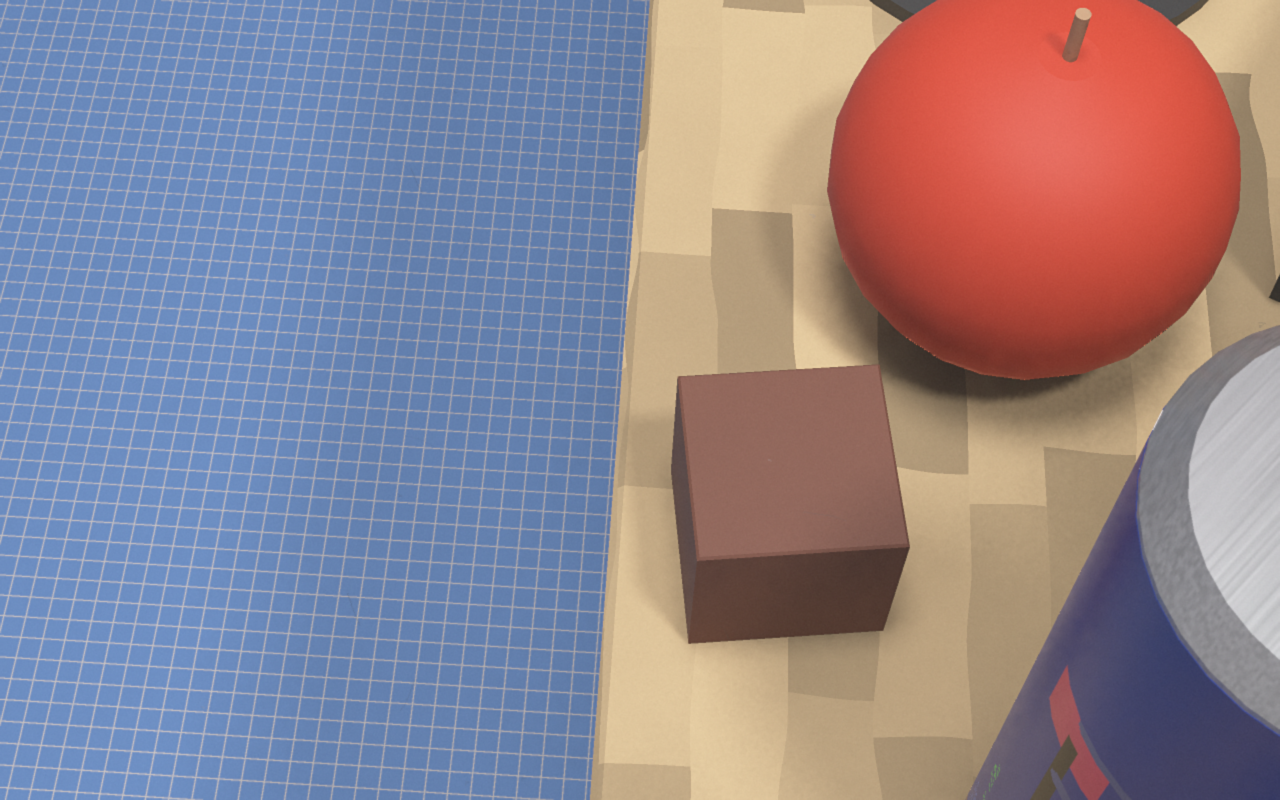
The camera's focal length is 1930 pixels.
farther of the cube near (786, 503) and point (469, 650):
point (469, 650)
Euclidean distance point (277, 12) to the cube near (786, 503) (inches):
50
point (277, 12) camera range (inches):
59
point (1017, 104) depth value (inches):
12
straight-line distance point (1017, 104) to point (158, 58) (inches):
50
point (158, 58) depth estimate (inches):
58
